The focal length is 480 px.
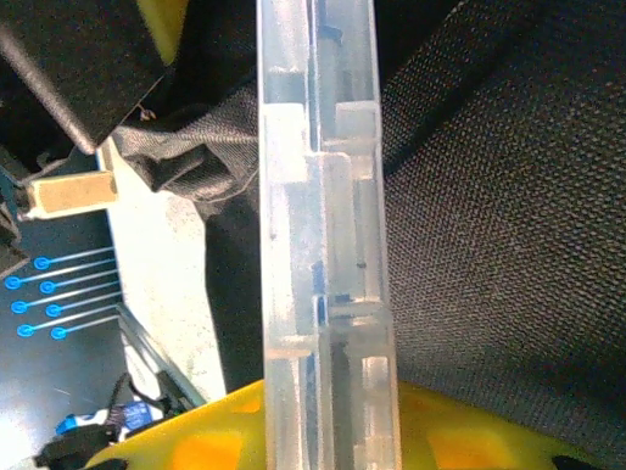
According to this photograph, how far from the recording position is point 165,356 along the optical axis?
0.564 meters

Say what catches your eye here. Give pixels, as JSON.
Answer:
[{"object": "clear plastic case", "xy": [319, 174]}]

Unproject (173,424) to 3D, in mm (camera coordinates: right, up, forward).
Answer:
(-21, -29, 74)

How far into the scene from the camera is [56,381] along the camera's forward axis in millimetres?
732

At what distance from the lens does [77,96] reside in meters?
0.128

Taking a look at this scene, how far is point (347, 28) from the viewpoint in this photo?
0.225 feet

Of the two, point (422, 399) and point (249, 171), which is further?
point (249, 171)

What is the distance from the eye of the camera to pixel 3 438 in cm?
70.0

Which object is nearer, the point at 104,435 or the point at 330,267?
the point at 330,267

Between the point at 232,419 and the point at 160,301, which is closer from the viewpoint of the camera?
the point at 232,419

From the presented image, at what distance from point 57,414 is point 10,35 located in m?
0.779

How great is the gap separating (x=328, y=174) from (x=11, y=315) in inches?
29.84

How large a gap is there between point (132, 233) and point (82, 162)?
0.188 metres

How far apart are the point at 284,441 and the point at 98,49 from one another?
0.112 metres

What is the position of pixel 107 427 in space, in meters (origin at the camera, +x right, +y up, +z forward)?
(-0.198, -0.186, 0.467)

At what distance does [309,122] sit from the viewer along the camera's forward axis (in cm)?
6.6

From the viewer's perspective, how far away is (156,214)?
1.527 feet

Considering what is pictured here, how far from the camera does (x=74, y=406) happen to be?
755 mm
